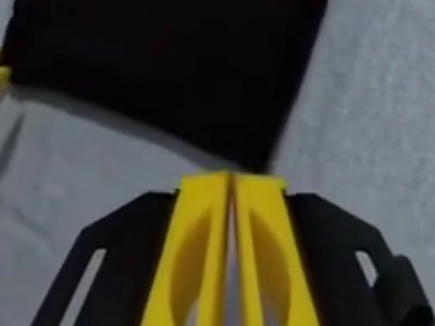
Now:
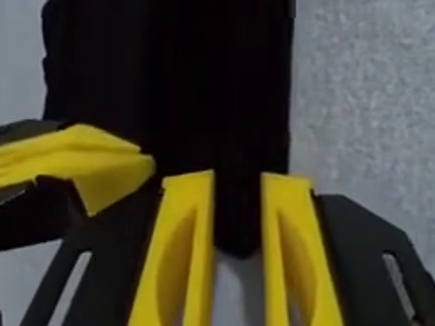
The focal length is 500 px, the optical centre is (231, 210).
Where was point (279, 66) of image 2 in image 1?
[312, 16]
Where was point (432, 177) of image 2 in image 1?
[429, 128]
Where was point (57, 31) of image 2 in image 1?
out of view
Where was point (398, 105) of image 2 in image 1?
[412, 72]
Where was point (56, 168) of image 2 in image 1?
moved
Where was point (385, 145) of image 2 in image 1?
[395, 98]
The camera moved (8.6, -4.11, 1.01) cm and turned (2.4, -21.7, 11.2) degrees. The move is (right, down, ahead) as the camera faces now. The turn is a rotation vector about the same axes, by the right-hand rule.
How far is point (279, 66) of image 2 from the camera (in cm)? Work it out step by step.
Match in image 1: (312, 16)
Lens distortion: too large to triangulate
Depth by eye ≈ 19.9 cm
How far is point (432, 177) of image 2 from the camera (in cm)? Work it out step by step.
Match in image 1: (429, 128)
Lens distortion: too large to triangulate
Depth by eye ≈ 15.6 cm
